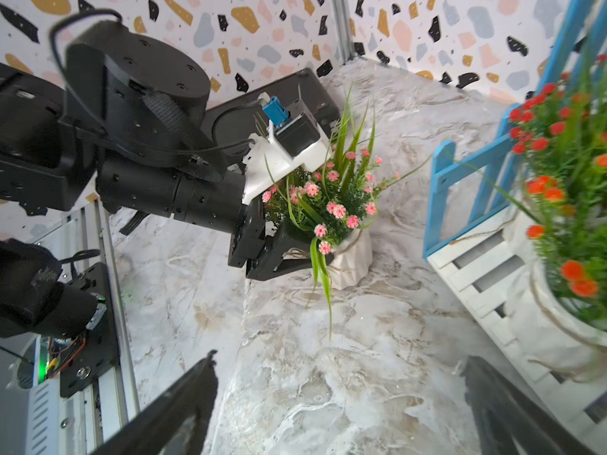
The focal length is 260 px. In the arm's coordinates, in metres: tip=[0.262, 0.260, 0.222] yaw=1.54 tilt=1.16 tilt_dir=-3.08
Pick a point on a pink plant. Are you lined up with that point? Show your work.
Pink plant: at (310, 187)
Where the gripper would land if lowered vertically: (385, 420)
Error right in the picture ≈ -0.041 m
Error up in the picture ≈ 0.148 m
Picture right, in the arm's axes = (cos(yaw), sin(yaw)) = (cos(1.54), sin(1.54)) = (0.031, 1.000)
Picture up, in the arm's axes = (-sin(yaw), cos(yaw)) = (-1.000, 0.031)
Move = error right * picture right + error up * picture up = -0.041 * (0.031, 1.000) + 0.148 * (-1.000, 0.031) = (-0.149, -0.036) m
Target = tip + move = (0.262, 0.260) + (-0.149, -0.036) = (0.113, 0.224) m
Distance to move = sqrt((-0.149)^2 + (-0.036)^2) = 0.153 m
Lined up (within 0.02 m)? 0.153 >= 0.02, so no
